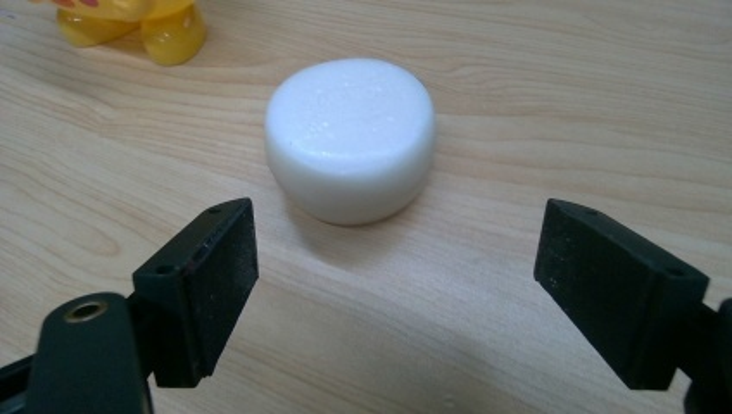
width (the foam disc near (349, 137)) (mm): 59
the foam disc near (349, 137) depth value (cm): 13
